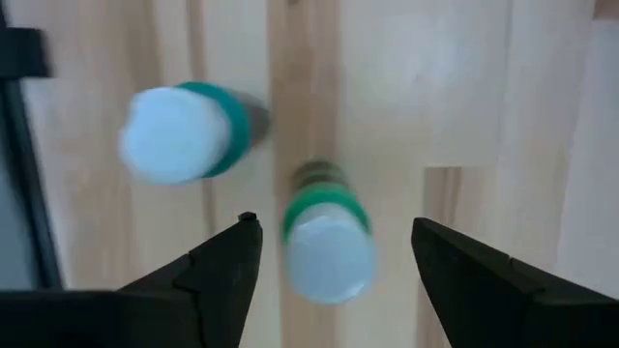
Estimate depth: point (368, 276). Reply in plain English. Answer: From the lens, point (368, 276) is about 9.5 cm away.
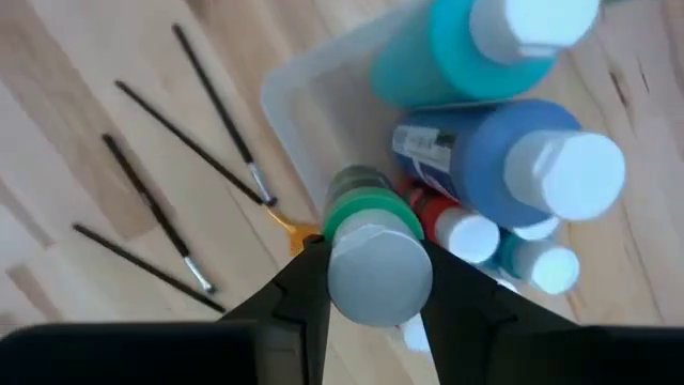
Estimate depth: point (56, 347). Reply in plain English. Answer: From the lens, point (56, 347) is about 3.5 cm away.
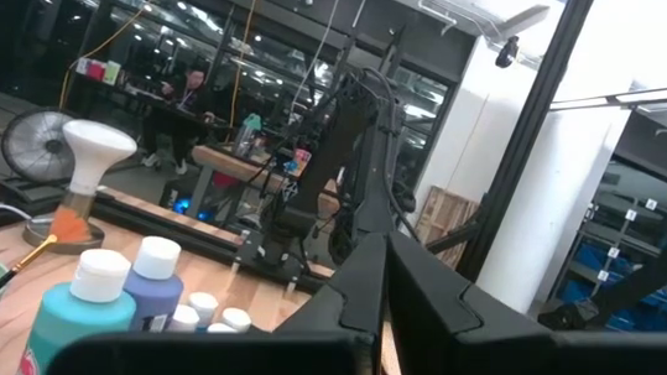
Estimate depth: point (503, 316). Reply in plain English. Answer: From the lens, point (503, 316) is about 6.1 cm away.
